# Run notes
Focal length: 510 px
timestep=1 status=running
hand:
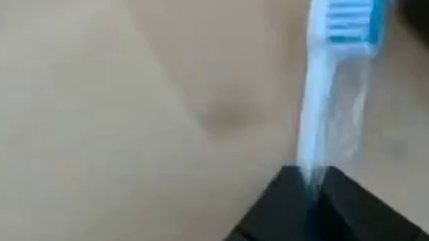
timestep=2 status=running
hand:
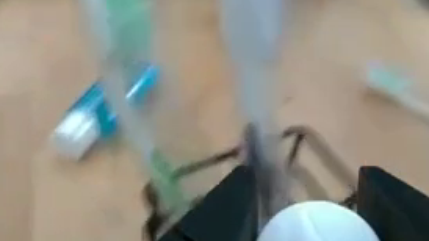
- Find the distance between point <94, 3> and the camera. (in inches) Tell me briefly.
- Estimated at 5 inches.
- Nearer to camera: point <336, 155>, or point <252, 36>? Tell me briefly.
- Point <252, 36>, by the look of it.
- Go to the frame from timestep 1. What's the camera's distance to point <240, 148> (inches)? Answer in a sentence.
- It's 4 inches away.
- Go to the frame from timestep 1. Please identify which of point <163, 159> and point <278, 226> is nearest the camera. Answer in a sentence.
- I'd say point <278, 226>.
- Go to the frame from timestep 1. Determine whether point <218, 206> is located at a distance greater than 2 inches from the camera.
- yes
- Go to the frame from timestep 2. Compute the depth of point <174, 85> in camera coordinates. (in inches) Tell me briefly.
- Maybe 15 inches.
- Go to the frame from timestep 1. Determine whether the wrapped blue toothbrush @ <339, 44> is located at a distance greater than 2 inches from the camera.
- yes
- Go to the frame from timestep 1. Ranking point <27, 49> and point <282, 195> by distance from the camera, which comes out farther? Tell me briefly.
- point <27, 49>
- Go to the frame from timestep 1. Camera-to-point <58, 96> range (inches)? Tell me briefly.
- Around 4 inches.
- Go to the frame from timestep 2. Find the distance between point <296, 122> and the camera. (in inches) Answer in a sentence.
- The depth is 14 inches.
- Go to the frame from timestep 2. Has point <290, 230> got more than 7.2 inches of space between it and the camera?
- no
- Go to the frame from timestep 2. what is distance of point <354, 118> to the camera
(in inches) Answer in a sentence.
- I'd say 14 inches.
